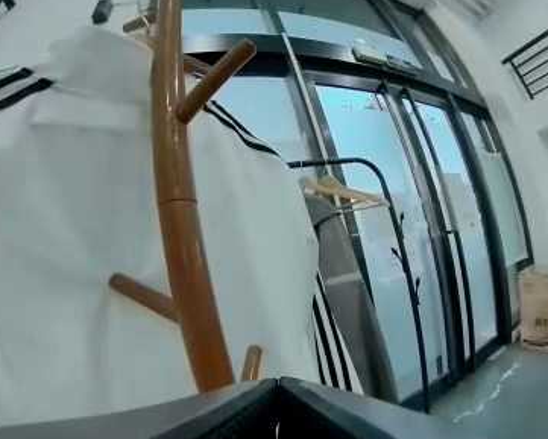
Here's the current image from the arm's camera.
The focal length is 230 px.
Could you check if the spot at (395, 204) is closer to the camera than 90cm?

no

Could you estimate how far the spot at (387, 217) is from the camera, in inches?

53.7in

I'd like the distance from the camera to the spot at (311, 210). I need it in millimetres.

649mm

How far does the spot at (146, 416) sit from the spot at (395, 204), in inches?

62.6in

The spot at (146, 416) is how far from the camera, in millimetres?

56mm

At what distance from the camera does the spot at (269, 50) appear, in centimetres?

138.5cm

